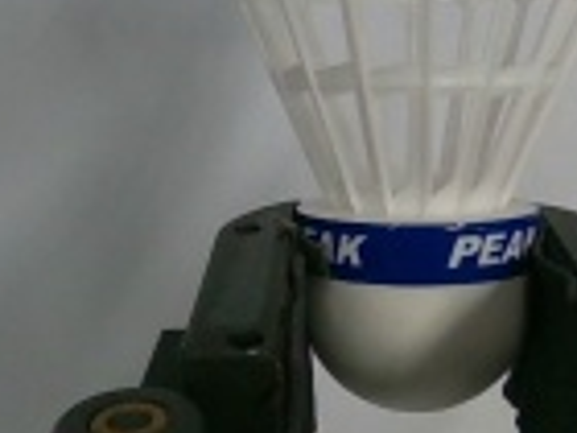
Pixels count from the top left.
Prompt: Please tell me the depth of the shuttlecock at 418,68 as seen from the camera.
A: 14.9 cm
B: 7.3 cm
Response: B: 7.3 cm

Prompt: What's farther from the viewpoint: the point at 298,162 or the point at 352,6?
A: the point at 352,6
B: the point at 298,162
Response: B: the point at 298,162

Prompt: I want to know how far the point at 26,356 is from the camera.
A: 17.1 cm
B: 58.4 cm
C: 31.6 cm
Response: A: 17.1 cm

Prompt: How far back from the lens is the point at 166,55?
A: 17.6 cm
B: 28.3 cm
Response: A: 17.6 cm

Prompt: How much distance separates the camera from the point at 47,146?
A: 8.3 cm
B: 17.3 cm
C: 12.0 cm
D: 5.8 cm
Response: B: 17.3 cm

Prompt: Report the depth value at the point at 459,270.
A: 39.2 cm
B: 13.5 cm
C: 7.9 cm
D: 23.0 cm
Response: C: 7.9 cm

